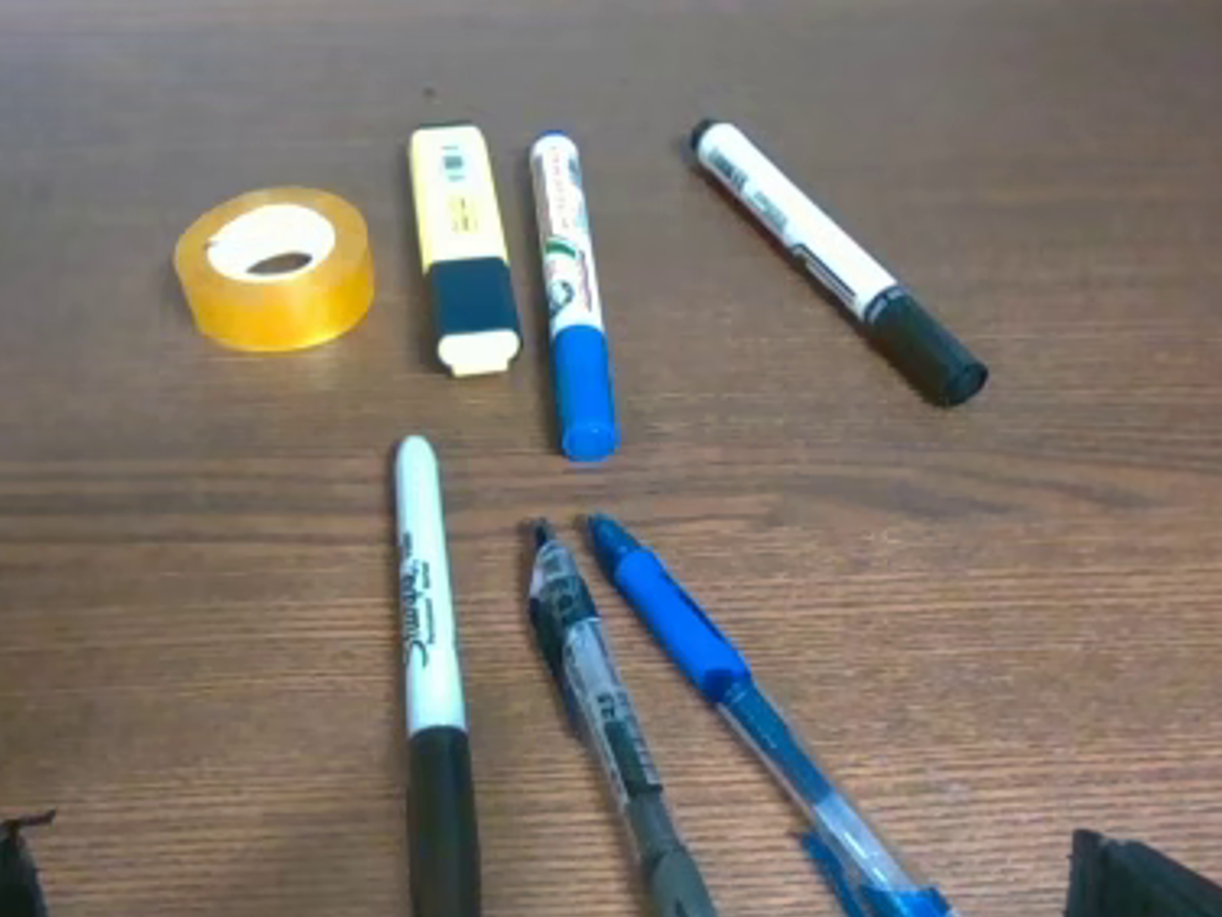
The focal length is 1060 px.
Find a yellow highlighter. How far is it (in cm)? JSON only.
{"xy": [450, 151], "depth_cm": 34.4}
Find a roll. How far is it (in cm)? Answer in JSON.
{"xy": [274, 252], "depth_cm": 30.8}
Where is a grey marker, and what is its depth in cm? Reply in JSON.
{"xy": [563, 609], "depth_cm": 23.9}
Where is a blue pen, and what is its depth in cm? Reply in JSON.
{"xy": [895, 908], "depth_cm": 19.9}
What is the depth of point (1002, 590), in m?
0.26
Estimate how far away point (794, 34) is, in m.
0.43
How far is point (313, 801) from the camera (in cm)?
21.9
